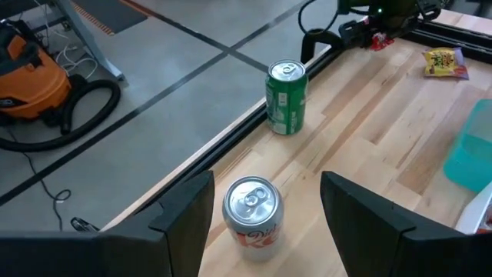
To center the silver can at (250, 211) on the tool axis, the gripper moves 0.8 cm to the left and 9.2 cm down.
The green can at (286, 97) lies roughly 27.8 cm from the fingertips.
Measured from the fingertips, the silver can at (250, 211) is 14.1 cm away.
